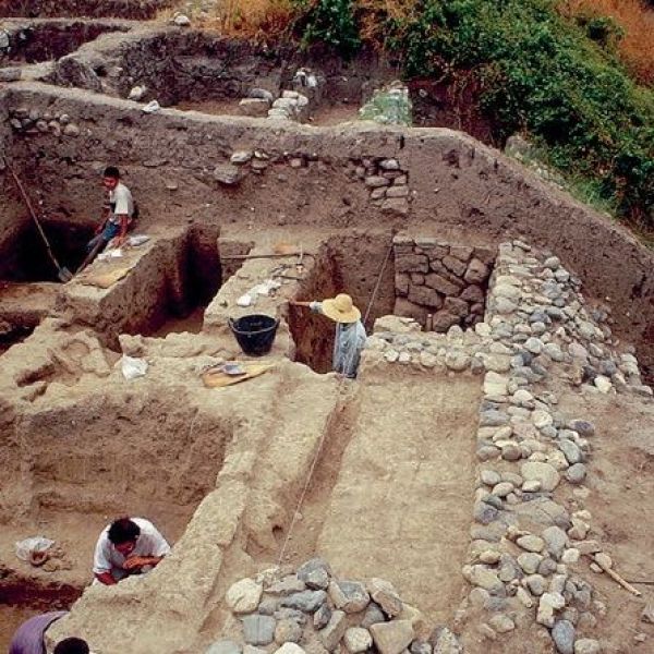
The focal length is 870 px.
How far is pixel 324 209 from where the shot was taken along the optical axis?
8.30 meters

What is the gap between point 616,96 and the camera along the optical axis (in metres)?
9.89

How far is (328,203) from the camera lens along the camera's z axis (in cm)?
827

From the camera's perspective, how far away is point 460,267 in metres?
7.96

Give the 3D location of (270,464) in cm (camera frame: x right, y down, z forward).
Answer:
(-34, 83, 523)

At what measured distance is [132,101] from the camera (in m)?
8.55

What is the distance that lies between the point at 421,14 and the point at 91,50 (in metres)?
3.82

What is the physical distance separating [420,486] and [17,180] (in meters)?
5.62

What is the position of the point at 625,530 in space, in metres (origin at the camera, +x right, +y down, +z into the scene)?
(1.57, 1.07, 4.59)

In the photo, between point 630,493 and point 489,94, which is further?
point 489,94

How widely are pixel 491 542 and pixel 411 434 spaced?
1.30m

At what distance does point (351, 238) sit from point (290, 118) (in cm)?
201

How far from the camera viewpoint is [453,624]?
13.1 ft

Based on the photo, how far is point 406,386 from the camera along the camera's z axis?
6.02 m

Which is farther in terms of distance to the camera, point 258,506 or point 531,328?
point 531,328

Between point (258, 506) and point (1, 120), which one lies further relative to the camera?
point (1, 120)

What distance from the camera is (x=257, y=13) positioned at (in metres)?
10.6

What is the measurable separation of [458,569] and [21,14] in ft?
37.2

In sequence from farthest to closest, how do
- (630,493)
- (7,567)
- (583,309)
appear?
(583,309) > (7,567) > (630,493)

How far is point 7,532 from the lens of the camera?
6.07 meters

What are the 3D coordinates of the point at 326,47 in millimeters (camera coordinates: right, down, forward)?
(-7, -3403, 10578)

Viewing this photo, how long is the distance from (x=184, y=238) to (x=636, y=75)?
6.99m

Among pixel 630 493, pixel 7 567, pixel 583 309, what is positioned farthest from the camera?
pixel 583 309
